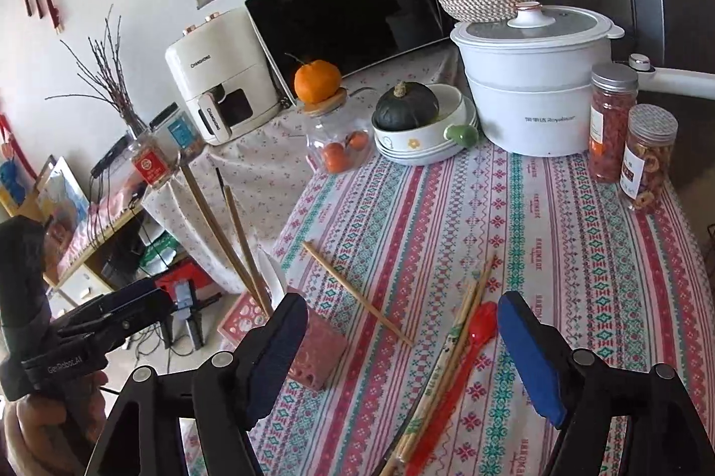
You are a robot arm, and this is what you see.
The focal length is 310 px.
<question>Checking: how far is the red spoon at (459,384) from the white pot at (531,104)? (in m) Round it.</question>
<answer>approximately 0.32 m</answer>
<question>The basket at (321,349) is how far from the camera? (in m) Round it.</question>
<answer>approximately 0.28 m</answer>
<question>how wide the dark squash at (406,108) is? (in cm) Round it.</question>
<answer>approximately 10 cm</answer>
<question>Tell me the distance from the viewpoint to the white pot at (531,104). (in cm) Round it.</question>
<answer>approximately 34 cm</answer>
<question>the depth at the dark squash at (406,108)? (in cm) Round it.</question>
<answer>approximately 44 cm</answer>
